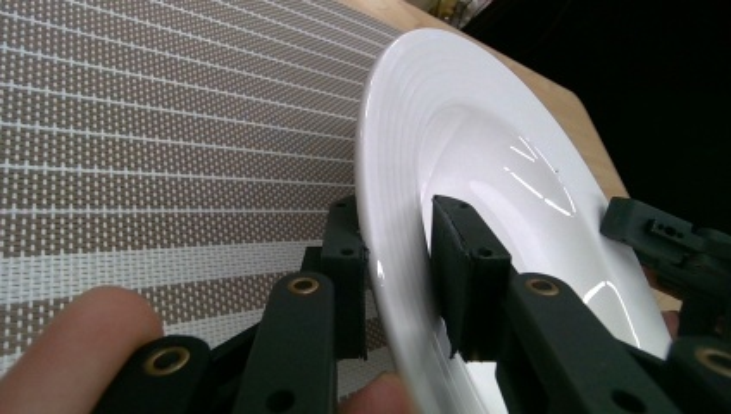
What is the distance between the surface at (283, 166) and the plate at (481, 163), measured point to point in centimeters? Use a full sentence.

The segment joining the surface at (283, 166) and the plate at (481, 163) has a length of 10.8 cm.

please estimate depth for the surface at (299, 150)
Give it in centimeters. Use a full sentence.

The camera sees the surface at (299, 150) at a depth of 16.3 cm.

Depth ordering question: the surface at (30, 102) in front of the plate at (481, 163) relative to the camera?

yep

Roughly how far is the surface at (140, 214) from the surface at (116, 183) in the actual scene in centimeters? Use a full sentence.

Taking depth into account, the surface at (140, 214) and the surface at (116, 183) are 1.2 cm apart.

Need depth of the surface at (283, 166) from the camera. Give it in centimeters. Use a full sentence.

The surface at (283, 166) is at a depth of 15.4 cm.

What is the distance between the camera and the surface at (140, 214) in centimeters? Use a full sentence.

From the lens, the surface at (140, 214) is about 11.3 cm away.

Estimate the camera's range to the surface at (185, 250). Give it in centimeters. Use a full sentence.

The surface at (185, 250) appears at a camera distance of 11.7 cm.

If you measured straight from the surface at (30, 102) to the surface at (61, 164) with a ruler, what would you get in centimeters? Use a full sentence.

From the surface at (30, 102) to the surface at (61, 164) it is 2.1 cm.

